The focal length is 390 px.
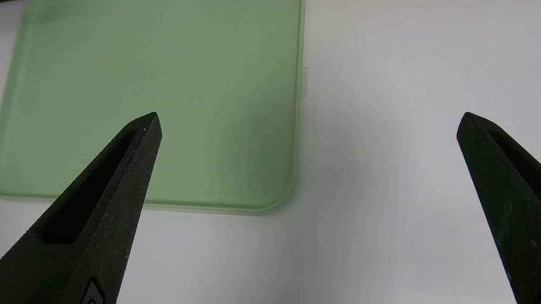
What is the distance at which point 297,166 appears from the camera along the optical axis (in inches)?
13.93

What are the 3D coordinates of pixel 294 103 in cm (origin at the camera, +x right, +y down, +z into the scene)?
(2.3, -4.6, 36.7)

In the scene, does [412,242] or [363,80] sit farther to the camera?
[363,80]

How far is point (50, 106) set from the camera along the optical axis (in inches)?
18.43

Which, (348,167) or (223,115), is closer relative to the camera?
(348,167)

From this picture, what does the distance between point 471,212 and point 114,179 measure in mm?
289

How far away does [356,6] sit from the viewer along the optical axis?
37.1 cm

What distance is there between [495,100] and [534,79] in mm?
33

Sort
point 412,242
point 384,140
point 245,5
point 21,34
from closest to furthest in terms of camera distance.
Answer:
point 412,242 → point 384,140 → point 245,5 → point 21,34

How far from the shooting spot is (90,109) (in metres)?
0.446

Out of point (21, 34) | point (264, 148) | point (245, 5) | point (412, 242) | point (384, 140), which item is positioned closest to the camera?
point (412, 242)

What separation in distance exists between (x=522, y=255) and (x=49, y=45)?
0.550 metres

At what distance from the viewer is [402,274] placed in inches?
12.12

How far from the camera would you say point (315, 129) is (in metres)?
0.357

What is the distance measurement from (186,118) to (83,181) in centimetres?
32.1

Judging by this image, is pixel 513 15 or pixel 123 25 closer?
pixel 513 15

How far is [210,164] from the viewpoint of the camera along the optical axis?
382 mm

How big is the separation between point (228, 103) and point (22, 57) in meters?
0.309

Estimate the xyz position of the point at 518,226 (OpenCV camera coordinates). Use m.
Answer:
(0.055, 0.016, 0.086)

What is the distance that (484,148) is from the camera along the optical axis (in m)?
0.103

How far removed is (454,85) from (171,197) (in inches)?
11.02

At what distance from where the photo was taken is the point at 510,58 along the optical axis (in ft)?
1.039

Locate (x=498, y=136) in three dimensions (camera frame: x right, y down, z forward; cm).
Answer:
(6.0, -0.4, 10.2)
